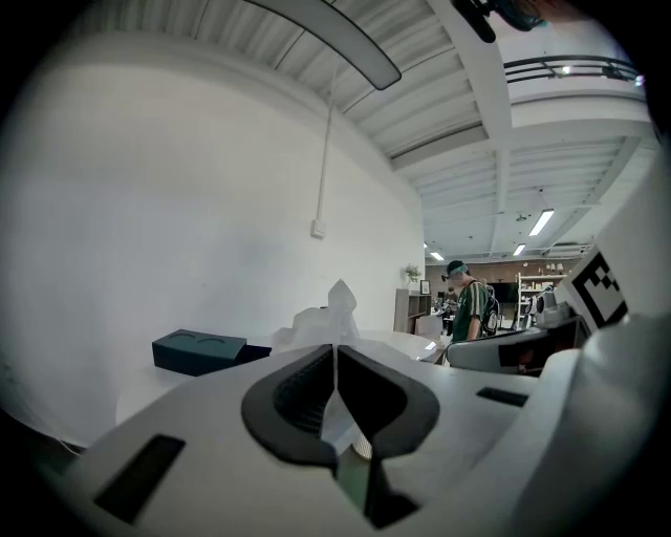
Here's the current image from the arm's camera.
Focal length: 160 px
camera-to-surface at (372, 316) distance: 1.26 m
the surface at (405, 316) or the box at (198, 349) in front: the box at (198, 349)
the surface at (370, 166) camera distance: 1.36 m
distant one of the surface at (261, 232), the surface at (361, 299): the surface at (361, 299)
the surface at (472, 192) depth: 2.10 m
